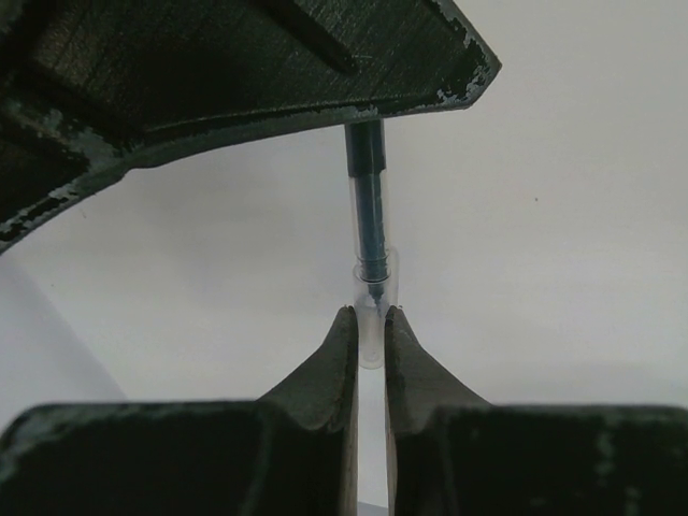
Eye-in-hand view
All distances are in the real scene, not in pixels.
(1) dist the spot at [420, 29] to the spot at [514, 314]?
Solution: 271 mm.
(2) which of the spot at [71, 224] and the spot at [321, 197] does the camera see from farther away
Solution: The spot at [71, 224].
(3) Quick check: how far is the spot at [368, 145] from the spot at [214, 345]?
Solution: 454 mm.
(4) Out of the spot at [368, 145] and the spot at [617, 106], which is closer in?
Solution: The spot at [368, 145].
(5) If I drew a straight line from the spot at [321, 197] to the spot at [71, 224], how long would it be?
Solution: 306 mm.
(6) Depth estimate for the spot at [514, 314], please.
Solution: 328 mm.
